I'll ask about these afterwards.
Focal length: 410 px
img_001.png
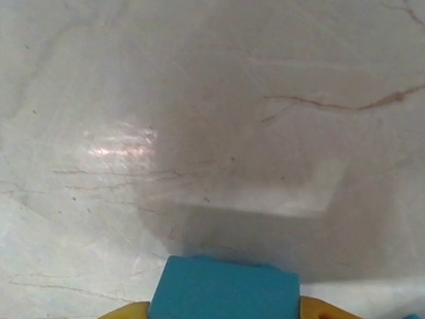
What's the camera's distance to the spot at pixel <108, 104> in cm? 8.5 cm.
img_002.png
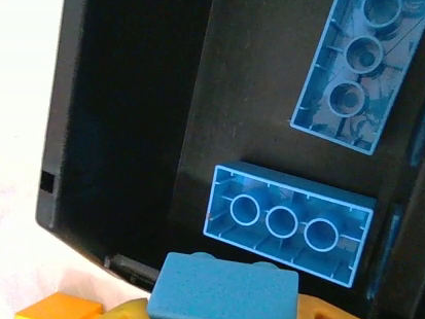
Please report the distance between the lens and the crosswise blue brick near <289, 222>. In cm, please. 16.2 cm.
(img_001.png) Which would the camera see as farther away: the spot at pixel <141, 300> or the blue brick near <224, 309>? The spot at pixel <141, 300>.
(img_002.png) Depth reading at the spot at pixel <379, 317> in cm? 9.4 cm.
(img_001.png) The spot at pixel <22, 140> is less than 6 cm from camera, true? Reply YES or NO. NO.
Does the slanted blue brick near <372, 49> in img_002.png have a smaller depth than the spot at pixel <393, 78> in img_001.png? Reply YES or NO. NO.
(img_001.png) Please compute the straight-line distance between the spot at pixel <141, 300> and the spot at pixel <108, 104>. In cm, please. 6.0 cm.
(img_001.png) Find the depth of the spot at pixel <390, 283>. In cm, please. 9.6 cm.
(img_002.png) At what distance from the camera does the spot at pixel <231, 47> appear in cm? 18.3 cm.
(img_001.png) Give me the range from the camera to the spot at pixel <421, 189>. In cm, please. 8.2 cm.
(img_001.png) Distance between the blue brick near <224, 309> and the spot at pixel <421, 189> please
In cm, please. 4.8 cm.
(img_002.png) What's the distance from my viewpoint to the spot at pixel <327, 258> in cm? 15.4 cm.
